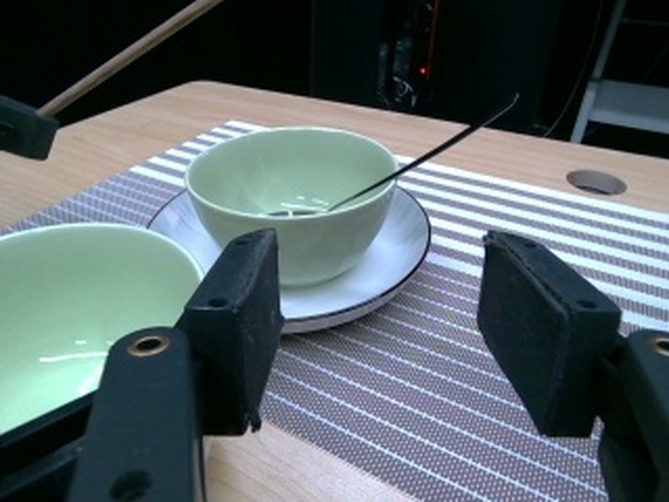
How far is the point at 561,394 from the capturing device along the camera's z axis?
7.4 cm

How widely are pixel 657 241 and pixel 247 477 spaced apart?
31.8 cm

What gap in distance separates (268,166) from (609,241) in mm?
250

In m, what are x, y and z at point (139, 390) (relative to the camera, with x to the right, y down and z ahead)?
(-0.025, 0.018, 0.059)

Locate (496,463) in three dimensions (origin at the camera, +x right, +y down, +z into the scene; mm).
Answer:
(69, 90, 191)

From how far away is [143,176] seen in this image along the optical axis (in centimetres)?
41.9

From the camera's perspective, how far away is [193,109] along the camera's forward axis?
0.568 m

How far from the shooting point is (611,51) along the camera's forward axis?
1606 millimetres

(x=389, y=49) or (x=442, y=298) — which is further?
(x=389, y=49)

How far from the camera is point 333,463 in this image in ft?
0.635

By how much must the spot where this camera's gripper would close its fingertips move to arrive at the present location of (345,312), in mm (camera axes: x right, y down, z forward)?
(-5, 24, 112)

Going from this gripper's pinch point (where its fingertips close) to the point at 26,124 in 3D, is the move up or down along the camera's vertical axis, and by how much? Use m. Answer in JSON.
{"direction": "up", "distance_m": 0.071}

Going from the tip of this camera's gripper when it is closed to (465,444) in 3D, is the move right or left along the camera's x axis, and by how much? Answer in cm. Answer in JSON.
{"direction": "right", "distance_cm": 4.7}

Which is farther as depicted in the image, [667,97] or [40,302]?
[667,97]

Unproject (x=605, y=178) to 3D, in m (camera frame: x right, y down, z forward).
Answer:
(0.245, -0.065, 0.403)

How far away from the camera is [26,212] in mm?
369

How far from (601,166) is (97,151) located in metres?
0.497

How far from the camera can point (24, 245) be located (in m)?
0.184

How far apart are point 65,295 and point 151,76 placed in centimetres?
124.8

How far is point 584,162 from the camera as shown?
1.422ft

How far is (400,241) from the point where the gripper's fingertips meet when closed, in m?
0.194

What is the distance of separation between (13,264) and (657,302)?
0.337 m

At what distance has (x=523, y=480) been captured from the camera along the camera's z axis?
185 millimetres

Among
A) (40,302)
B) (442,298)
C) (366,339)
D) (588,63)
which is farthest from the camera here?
(588,63)

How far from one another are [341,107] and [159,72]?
0.942 metres

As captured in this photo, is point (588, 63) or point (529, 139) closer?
point (529, 139)

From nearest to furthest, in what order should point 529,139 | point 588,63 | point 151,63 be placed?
point 529,139 → point 151,63 → point 588,63
